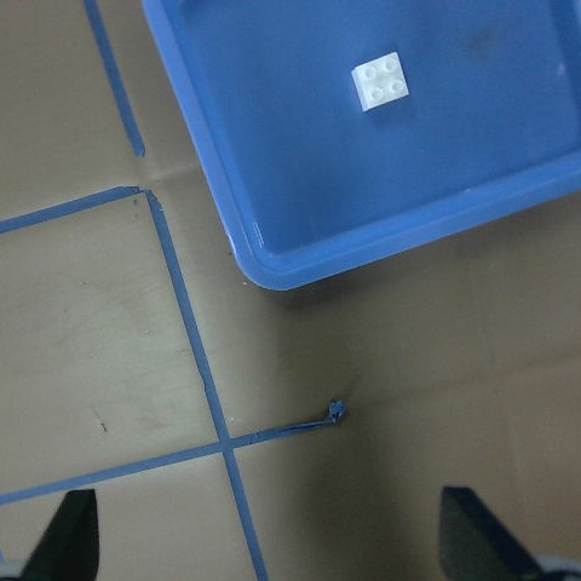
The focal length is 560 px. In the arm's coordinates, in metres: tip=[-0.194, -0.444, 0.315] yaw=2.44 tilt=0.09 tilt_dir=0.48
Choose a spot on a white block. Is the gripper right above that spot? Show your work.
White block: pixel (379, 79)
Spot straight below the gripper: (255, 289)
Offset right in the image: about 0.093 m
Offset up in the image: about 0.165 m
Image right, in the arm's axes = (cos(yaw), sin(yaw)) = (cos(2.44), sin(2.44)) = (-0.764, 0.645)
Image up, in the arm's axes = (-sin(yaw), cos(yaw)) = (-0.645, -0.764)
Move = offset right * image right + offset up * image up = 0.093 * (-0.764, 0.645) + 0.165 * (-0.645, -0.764) = (-0.177, -0.066) m
Target = tip + move = (-0.194, -0.444) + (-0.177, -0.066) = (-0.371, -0.510) m
Distance to move = sqrt((-0.177)^2 + (-0.066)^2) = 0.189 m
Lined up (within 0.02 m)? 0.189 >= 0.02, so no
